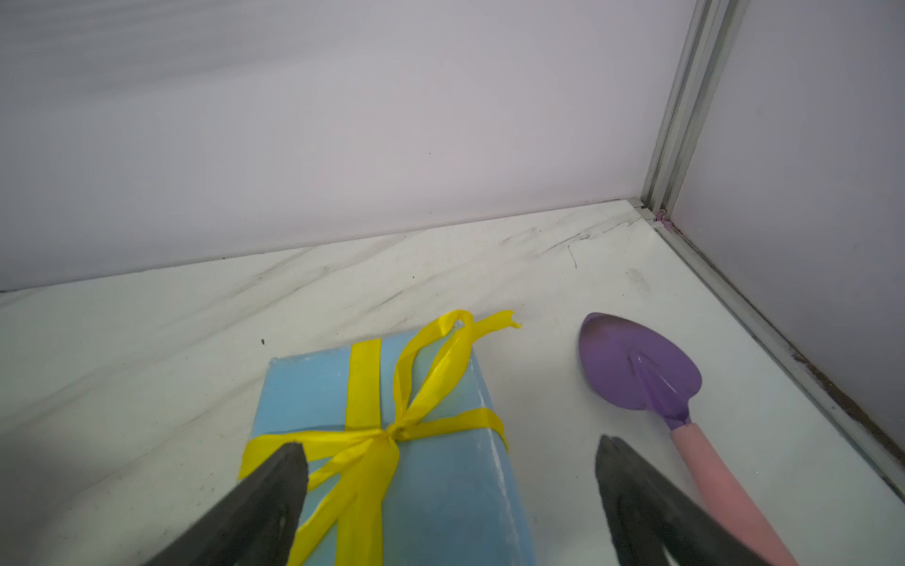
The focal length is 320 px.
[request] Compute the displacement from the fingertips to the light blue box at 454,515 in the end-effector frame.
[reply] Right 0.2 centimeters; down 5.7 centimeters; forward 1.6 centimeters.
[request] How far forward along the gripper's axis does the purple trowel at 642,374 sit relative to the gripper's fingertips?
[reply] ~11.0 centimeters.
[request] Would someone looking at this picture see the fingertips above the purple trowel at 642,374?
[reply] No.
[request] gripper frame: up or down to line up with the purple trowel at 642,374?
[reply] Down.
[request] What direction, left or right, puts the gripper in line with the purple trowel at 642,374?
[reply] Right.
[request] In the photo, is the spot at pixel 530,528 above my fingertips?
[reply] No.
